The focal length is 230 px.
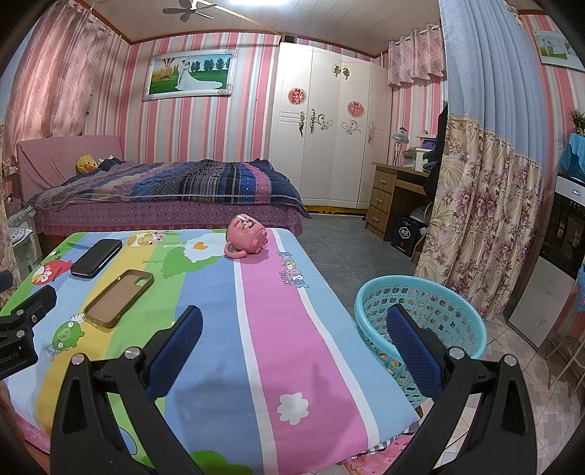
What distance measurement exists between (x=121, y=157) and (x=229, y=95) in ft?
5.95

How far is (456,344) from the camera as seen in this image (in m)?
0.32

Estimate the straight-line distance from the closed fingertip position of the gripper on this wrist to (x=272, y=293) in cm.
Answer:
24.8

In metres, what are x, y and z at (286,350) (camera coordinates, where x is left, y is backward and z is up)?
(0.008, -0.258, -0.139)

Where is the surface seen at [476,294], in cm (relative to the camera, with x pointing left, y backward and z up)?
(-90.0, -81.1, -26.7)

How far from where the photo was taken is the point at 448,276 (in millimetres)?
725

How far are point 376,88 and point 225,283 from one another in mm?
3096

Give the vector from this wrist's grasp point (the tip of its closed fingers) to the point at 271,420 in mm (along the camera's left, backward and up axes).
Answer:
(23, -40, -142)

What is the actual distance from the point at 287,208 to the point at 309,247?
60.6 cm

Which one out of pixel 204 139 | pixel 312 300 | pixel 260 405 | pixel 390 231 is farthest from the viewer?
pixel 204 139

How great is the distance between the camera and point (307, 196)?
2.70 meters

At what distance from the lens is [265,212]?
122.3 centimetres

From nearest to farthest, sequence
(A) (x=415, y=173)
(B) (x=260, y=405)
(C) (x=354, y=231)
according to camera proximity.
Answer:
1. (B) (x=260, y=405)
2. (A) (x=415, y=173)
3. (C) (x=354, y=231)

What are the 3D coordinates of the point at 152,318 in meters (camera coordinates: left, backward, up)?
(0.206, -0.269, -0.115)

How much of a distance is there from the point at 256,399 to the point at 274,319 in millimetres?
132

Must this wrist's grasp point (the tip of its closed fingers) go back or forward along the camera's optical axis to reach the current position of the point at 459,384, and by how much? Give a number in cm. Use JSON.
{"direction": "back", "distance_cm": 8.4}

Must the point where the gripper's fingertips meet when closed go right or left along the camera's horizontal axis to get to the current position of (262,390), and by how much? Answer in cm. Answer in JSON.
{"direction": "left", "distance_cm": 3.4}

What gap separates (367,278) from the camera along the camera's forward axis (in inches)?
55.94

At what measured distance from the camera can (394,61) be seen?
2075 mm

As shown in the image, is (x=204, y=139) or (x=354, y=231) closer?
(x=354, y=231)

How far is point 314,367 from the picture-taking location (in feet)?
0.78

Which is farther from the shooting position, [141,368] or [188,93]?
[188,93]

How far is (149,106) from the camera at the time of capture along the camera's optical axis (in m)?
2.28

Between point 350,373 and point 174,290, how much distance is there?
11.81 inches

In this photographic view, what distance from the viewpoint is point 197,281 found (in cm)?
37.4

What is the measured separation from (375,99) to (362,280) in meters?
2.42
